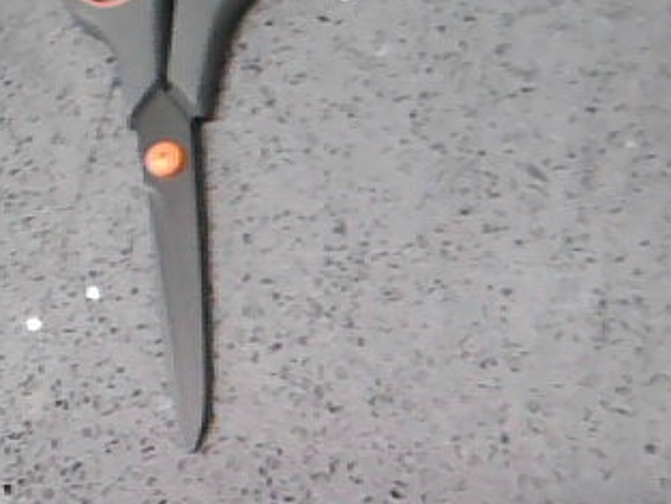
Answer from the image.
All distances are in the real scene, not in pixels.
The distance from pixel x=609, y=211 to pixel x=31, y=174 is 15.8cm.
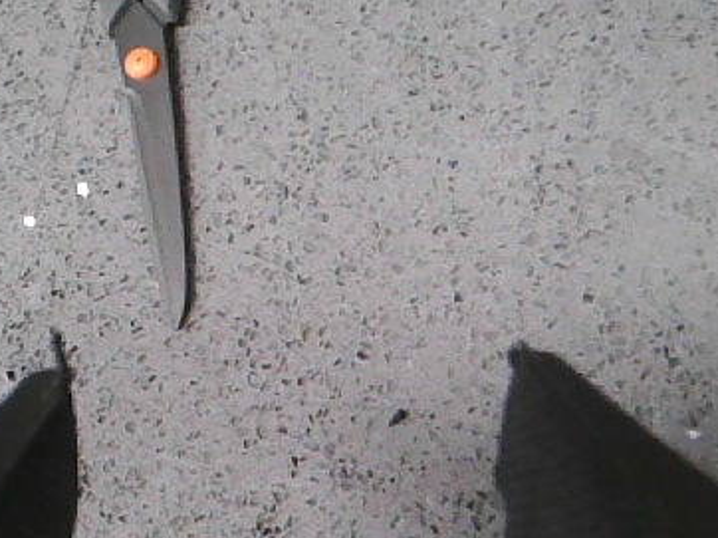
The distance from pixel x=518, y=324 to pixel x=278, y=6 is 12.0cm.
